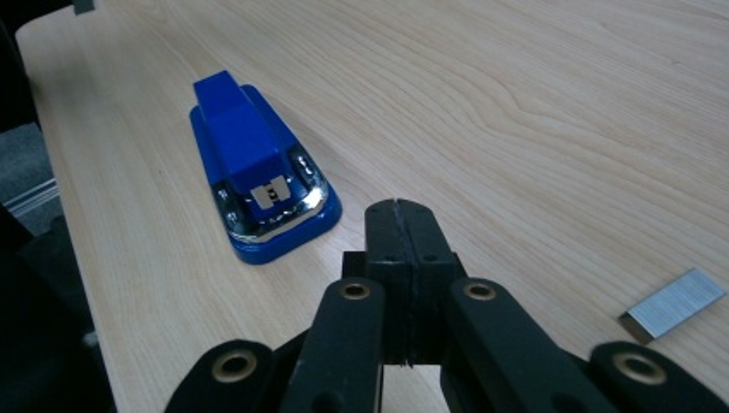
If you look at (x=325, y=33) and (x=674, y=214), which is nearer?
(x=674, y=214)

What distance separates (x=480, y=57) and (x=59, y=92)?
1.100 feet

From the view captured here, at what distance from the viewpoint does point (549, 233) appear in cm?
17.1

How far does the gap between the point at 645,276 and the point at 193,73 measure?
319 mm

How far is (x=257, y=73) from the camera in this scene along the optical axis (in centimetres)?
28.3

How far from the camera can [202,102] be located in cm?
18.1

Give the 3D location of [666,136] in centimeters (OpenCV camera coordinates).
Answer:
(15.9, -3.6, 19.5)

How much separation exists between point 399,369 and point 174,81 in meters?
0.272

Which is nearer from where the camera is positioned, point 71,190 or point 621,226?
point 621,226

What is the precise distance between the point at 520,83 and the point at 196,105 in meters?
0.210

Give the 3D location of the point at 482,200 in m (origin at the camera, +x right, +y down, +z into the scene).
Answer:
(0.059, -0.003, 0.186)

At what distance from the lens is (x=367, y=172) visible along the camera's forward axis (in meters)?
0.208

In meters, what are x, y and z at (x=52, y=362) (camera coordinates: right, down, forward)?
(-0.173, 0.087, 0.206)

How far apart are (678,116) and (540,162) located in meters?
0.083

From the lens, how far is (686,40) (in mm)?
239

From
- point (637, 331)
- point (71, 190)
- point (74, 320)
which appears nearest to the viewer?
point (637, 331)

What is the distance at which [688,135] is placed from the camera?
19.3cm

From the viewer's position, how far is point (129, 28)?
1.180 ft

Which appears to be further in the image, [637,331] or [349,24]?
[349,24]

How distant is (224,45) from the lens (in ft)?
1.036

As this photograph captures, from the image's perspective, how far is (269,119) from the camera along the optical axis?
22.8 centimetres

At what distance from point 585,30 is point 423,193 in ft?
0.603

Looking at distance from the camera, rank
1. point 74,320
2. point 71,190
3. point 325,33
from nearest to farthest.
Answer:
point 71,190, point 74,320, point 325,33
